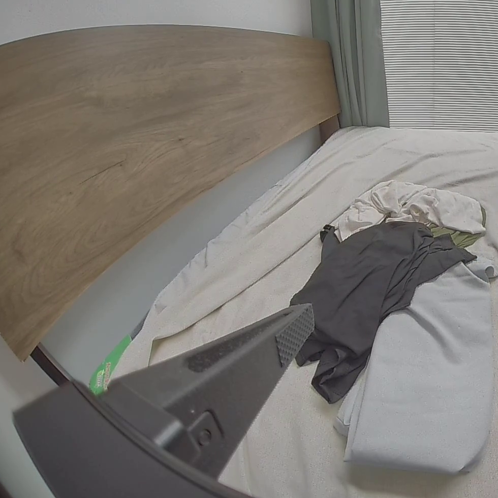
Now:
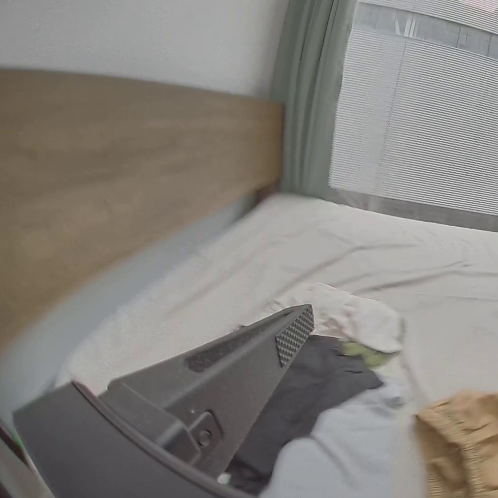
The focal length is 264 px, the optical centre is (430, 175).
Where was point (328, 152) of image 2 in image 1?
[381, 79]
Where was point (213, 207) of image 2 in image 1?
[283, 141]
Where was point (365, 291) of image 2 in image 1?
[441, 187]
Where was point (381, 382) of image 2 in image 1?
[472, 257]
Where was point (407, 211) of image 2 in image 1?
[469, 126]
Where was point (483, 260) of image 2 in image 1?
out of view
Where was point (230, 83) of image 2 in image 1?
[275, 28]
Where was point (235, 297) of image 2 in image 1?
[317, 208]
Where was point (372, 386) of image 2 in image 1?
[463, 260]
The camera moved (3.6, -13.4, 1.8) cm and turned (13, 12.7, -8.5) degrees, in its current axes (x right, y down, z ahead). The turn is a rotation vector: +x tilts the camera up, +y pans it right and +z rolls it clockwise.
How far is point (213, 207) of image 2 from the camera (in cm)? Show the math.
In image 1: (283, 141)
Lens distortion: too large to triangulate
Depth ≈ 71.5 cm
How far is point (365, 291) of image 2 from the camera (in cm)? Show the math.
In image 1: (441, 187)
Lens distortion: too large to triangulate
Depth ≈ 70.9 cm
